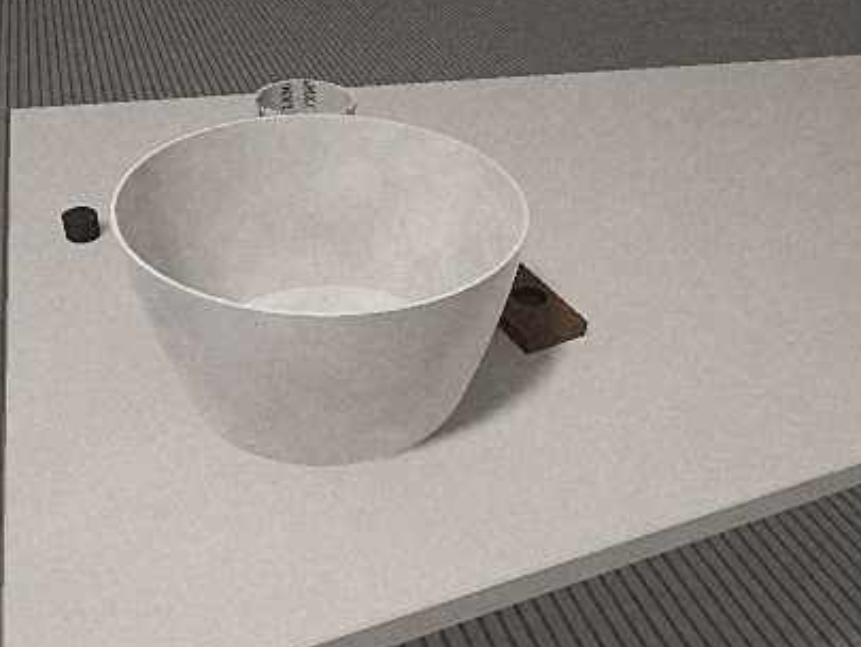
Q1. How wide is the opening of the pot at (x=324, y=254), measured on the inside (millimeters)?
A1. 249

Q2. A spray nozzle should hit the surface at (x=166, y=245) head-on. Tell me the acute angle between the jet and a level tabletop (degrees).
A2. 11

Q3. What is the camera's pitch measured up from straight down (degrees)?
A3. 53

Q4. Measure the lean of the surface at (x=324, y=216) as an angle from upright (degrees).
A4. 13

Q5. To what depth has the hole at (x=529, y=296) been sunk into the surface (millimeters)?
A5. 10

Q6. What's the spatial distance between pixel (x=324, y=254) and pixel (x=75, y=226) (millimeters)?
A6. 212

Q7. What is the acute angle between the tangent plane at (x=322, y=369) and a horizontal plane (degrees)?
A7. 81

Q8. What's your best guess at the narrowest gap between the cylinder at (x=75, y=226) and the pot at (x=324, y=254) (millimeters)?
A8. 148

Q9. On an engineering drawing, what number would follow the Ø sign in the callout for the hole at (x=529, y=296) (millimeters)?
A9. 29

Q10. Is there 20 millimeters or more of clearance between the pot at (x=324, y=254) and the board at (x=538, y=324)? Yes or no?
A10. yes

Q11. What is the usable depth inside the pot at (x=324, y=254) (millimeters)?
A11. 136

